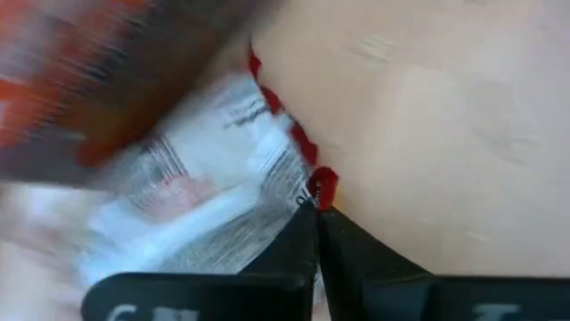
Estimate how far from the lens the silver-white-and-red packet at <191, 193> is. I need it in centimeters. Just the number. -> 14.5
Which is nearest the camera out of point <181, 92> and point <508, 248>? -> point <508, 248>
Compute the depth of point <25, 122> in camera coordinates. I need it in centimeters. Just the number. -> 11.5
